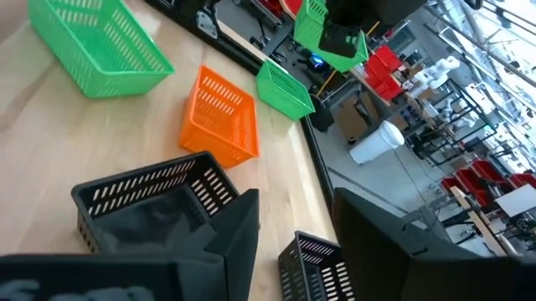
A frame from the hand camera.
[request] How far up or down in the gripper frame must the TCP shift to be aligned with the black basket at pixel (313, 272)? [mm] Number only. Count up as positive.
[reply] -253
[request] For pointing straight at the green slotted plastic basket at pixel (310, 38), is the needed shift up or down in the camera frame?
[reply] up
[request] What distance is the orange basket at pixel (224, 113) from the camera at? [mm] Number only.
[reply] 483
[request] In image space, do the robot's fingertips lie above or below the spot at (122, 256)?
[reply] above
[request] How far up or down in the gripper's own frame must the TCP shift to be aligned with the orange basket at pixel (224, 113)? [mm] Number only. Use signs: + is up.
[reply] -49
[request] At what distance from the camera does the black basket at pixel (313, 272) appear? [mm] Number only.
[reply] 403
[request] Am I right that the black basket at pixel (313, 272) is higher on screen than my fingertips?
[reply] no
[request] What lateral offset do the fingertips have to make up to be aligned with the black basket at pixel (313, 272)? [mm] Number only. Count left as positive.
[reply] -55
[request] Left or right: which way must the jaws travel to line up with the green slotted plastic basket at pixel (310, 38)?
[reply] right
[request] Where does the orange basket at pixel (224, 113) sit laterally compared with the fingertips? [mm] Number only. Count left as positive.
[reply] 91
